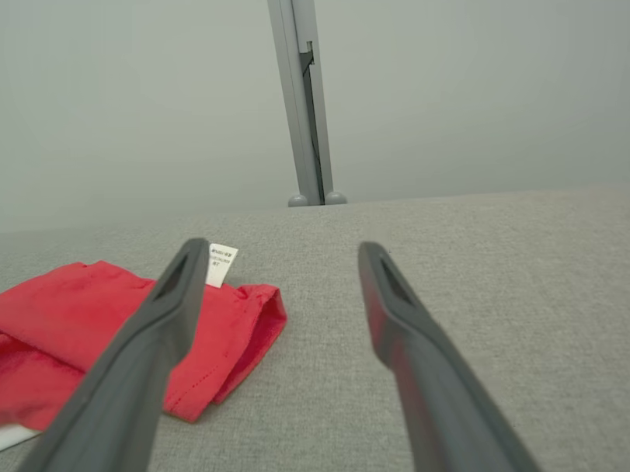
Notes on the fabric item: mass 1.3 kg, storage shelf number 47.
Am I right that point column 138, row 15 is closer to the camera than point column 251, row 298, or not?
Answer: Nope
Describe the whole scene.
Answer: A red piece of fabric with a white tag lies on the left side of a grey, textured surface. Two grey gripper fingers reach in from the bottom of the view. Behind the surface are plain pale panels with a metal post between them.
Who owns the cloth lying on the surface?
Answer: The photo doesn't show who owns the cloth, so I can't tell.
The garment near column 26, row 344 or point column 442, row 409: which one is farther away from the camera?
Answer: garment near column 26, row 344
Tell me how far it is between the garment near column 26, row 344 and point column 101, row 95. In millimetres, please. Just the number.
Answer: 578
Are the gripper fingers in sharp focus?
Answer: No, the gripper fingers look blurry.
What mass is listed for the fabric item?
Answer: The listed mass is 1.3 kg.
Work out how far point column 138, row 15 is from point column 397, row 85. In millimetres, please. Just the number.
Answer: 421
